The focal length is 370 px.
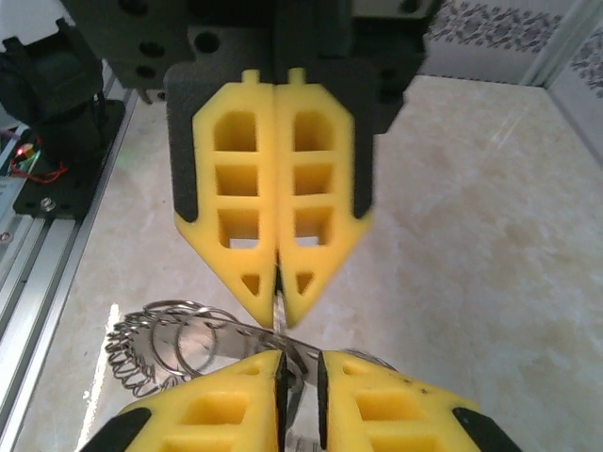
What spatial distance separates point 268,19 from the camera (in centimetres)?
9.2

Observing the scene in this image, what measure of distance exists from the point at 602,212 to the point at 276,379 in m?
0.612

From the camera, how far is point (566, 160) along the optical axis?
1.874ft

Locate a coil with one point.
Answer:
(151,344)

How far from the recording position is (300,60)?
0.089 meters

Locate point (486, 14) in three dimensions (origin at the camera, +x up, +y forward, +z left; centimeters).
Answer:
(38.0, 64.7, -32.6)

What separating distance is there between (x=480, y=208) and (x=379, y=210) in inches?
5.59

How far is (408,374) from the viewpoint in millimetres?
343

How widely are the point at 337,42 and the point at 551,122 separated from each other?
0.697 meters

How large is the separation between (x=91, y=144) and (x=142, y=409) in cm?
43.3

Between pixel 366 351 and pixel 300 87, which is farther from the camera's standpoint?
pixel 366 351

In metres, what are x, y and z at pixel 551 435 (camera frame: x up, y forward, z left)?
(-0.184, 0.327, -0.223)

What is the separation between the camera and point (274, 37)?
0.091 metres

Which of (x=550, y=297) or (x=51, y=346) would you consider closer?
(x=51, y=346)

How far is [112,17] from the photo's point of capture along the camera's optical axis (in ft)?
0.295

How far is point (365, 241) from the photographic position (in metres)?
0.427

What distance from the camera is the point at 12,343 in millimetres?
313

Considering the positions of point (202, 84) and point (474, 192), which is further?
point (474, 192)
